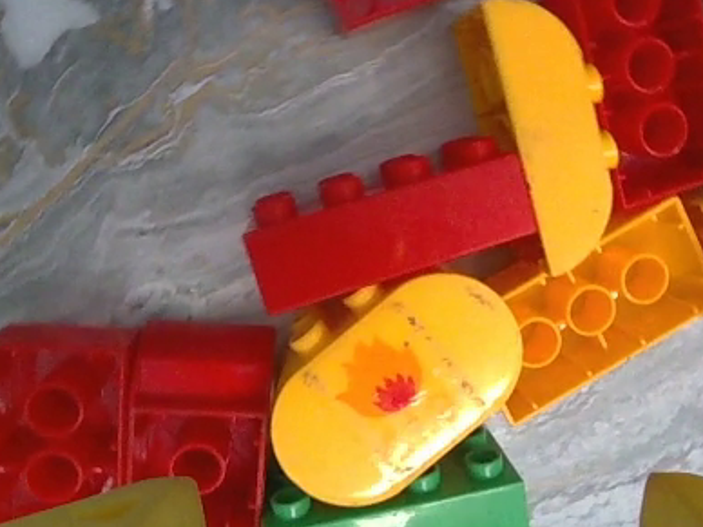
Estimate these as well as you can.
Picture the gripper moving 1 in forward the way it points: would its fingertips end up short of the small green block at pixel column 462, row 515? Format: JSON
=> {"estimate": true}
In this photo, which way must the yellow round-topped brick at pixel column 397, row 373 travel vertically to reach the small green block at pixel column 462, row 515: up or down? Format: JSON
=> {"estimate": "down"}
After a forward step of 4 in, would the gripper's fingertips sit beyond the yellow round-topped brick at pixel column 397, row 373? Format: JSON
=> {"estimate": true}
